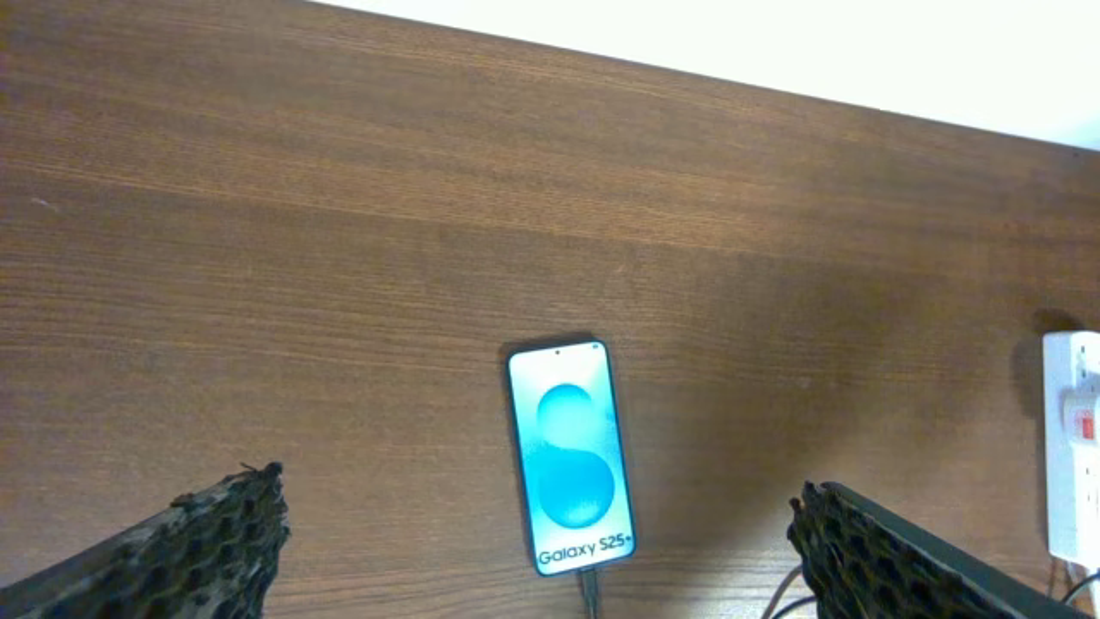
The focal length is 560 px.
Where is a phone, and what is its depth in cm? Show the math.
Position in the image: (559, 375)
Opposite edges: (555, 347), (586, 566)
Size in pixels = sqrt((586 - 555)**2 + (566 - 347)**2) = 221 px
Physical size ~ 15.6 cm
Depth = focal length * physical size / size in pixels = 560 * 15.6 / 221 = 39.5 cm
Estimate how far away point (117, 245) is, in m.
0.348
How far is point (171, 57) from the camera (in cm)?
36.6
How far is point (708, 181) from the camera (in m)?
0.457
